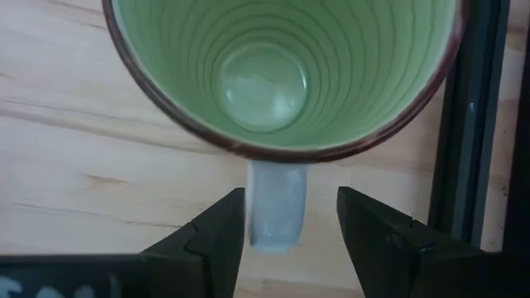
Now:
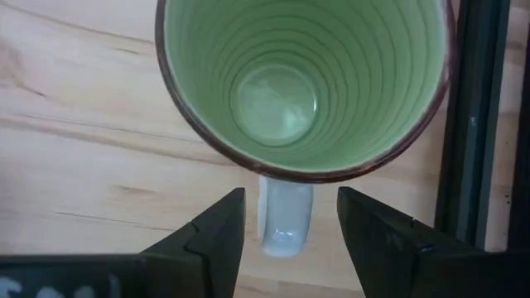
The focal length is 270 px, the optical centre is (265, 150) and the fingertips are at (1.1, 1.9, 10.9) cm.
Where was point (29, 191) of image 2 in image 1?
out of view
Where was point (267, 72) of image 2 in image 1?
[253, 49]
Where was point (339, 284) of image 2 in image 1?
[334, 282]
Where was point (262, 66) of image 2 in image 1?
[247, 42]
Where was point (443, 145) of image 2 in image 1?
[439, 134]
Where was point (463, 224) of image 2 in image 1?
[459, 217]
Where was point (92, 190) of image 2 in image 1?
[58, 180]
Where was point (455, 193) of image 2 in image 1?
[451, 184]
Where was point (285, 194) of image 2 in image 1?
[273, 181]
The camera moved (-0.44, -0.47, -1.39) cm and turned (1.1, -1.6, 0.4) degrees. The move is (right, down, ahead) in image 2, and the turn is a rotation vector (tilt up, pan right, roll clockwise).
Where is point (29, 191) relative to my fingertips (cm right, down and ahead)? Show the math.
Match in image 1: out of view, so can't triangulate
Depth by eye ≈ 16.6 cm
Right of the camera ≈ -14.8 cm
Down from the camera ≈ 2.6 cm
Offset = (right, down, depth) − fingertips = (-14.8, 2.6, 16.6) − (1.1, 1.9, 10.9) = (-15.9, 0.7, 5.7) cm
Would closing now pinch that exact spot? no
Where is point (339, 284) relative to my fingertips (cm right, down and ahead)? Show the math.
Match in image 1: (334, 282)
Lens distortion: small
Without the rotation = (334, 282) rotated by (-1.1, 1.6, -0.4) degrees = (344, 289)
Shift in x = 344 − 339 = 5 px, too small to triangulate
Depth by eye ≈ 17.6 cm
Right of the camera = (x − centre x) × depth / focal length = (339 − 265) × 17.6 / 270 = 4.8 cm
Down from the camera = (y − centre y) × depth / focal length = (284 − 150) × 17.6 / 270 = 8.7 cm
Offset = (right, down, depth) − fingertips = (4.8, 8.7, 17.6) − (1.1, 1.9, 10.9) = (3.7, 6.8, 6.7) cm
Would closing now pinch that exact spot? no
